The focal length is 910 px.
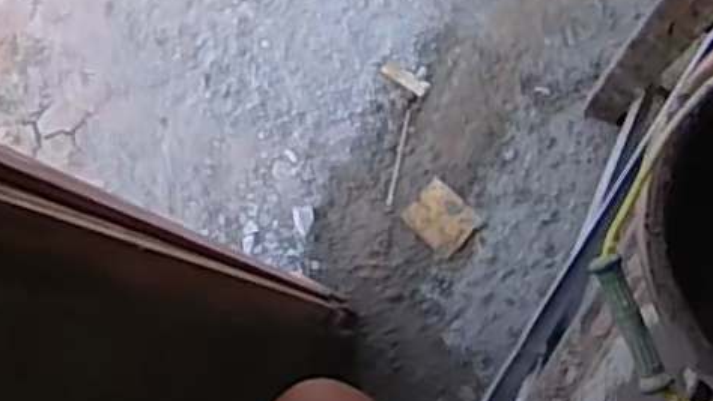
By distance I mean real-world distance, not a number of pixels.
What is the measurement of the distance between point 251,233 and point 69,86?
52.4 cm

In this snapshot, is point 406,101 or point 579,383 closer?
point 579,383

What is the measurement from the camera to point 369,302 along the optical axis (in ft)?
6.139

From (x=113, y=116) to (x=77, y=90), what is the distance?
0.322 feet

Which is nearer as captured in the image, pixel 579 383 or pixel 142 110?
pixel 579 383

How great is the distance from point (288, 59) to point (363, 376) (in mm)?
694

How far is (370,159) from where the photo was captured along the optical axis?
192.6 cm

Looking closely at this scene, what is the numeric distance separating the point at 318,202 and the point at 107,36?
0.595 metres

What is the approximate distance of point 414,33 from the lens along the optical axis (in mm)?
1954

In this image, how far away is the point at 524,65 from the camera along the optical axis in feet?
6.318

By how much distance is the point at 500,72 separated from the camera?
1929mm

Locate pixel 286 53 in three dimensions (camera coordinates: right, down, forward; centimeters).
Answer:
(-14.9, -31.7, 197.4)

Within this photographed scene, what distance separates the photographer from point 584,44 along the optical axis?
6.308 feet

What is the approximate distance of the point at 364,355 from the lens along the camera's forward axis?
185.3cm

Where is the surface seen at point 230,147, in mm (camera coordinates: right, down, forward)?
(-264, -111, 1941)

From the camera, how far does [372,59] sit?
195.9 cm

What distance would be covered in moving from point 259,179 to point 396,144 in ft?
0.975

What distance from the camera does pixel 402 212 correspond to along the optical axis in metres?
1.904

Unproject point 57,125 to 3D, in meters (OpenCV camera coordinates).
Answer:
(-0.635, -0.160, 1.975)

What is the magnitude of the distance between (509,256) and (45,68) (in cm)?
107.1
